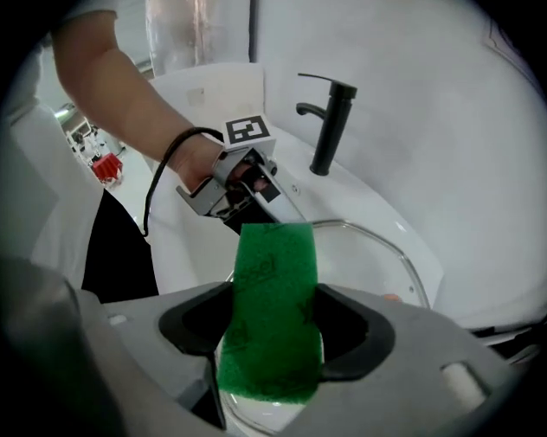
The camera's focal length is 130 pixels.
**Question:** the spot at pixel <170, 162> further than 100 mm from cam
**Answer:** Yep.

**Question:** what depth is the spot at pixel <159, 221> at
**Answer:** 193 mm.

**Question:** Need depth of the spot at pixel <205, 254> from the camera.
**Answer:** 165 mm.

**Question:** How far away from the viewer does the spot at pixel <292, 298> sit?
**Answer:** 83 mm.

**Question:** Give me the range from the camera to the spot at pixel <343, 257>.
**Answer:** 169 mm.

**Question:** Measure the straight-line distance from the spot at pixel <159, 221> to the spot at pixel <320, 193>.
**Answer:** 306 mm.

